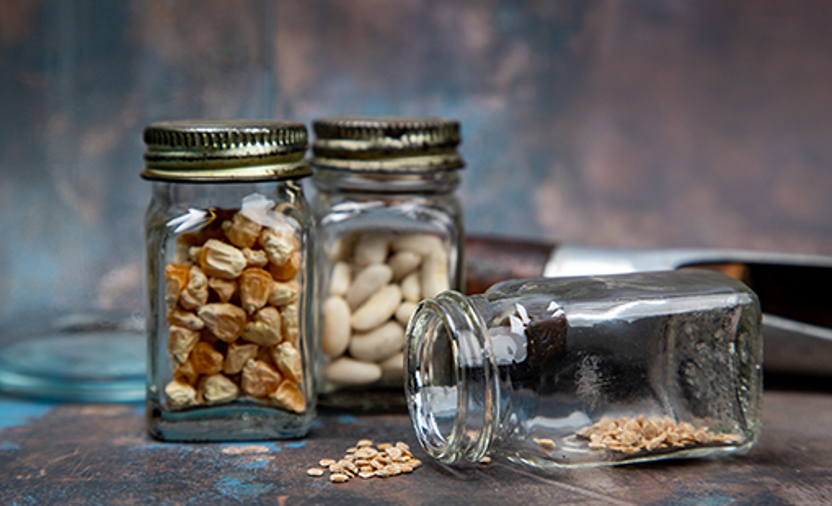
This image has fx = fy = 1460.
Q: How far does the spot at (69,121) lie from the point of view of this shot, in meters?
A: about 0.423 m
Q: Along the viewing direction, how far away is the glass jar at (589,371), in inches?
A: about 14.2 in
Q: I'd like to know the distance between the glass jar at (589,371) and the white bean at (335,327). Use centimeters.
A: about 7.7 cm
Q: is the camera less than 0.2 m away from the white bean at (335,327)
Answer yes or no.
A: no
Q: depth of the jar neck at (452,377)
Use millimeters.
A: about 382 mm
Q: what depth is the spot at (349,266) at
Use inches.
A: about 15.9 in
